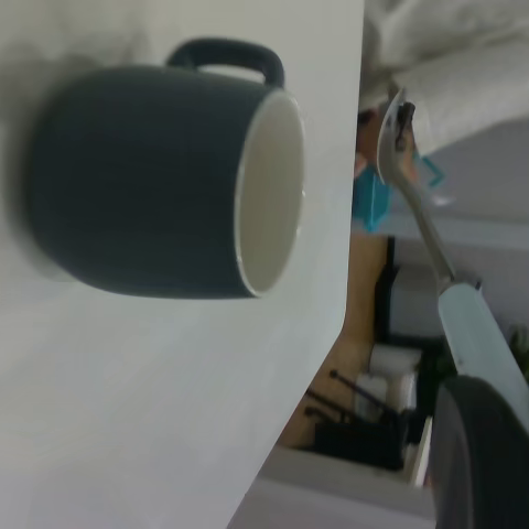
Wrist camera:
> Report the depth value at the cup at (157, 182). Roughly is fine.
24 centimeters
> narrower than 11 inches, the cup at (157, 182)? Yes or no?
Yes
